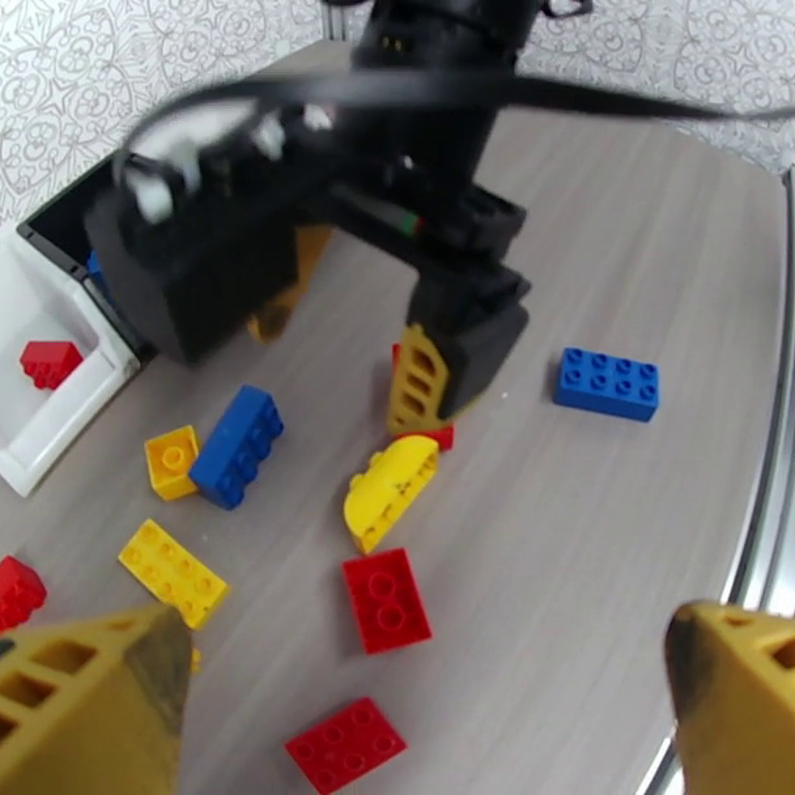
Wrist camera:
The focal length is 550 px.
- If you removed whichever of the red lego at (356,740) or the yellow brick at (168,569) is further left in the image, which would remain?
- the red lego
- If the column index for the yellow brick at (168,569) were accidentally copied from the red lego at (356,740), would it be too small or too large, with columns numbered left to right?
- too large
